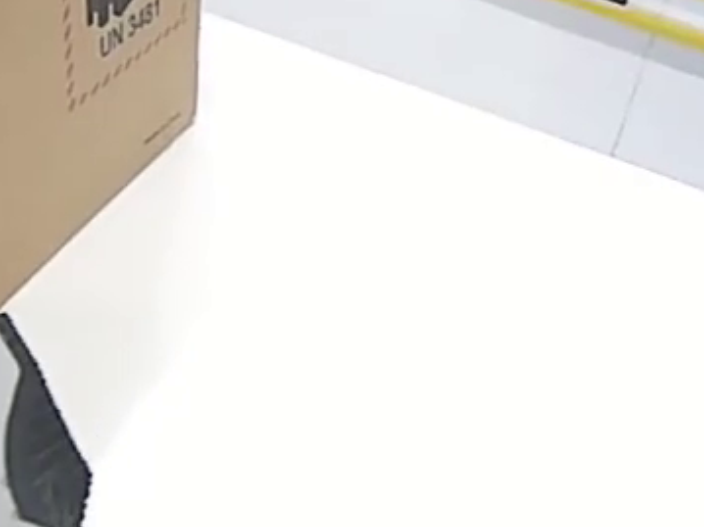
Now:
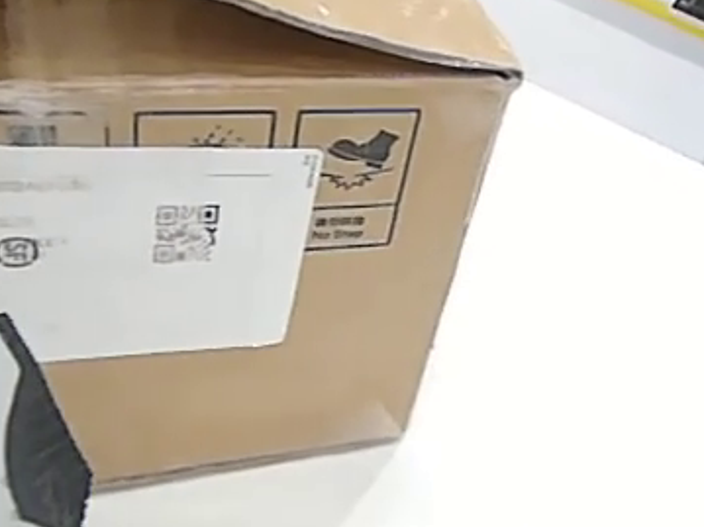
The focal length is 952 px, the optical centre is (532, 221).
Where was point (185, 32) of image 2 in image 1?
moved
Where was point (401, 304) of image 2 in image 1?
moved
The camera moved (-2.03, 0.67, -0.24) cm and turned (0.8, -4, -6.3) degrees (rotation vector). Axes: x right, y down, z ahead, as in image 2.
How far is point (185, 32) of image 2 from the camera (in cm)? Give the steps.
Match in image 1: it moved, so can't triangulate
Estimated depth: about 23.0 cm
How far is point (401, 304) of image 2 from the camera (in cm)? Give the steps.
Match in image 1: it moved, so can't triangulate
Estimated depth: about 30.2 cm
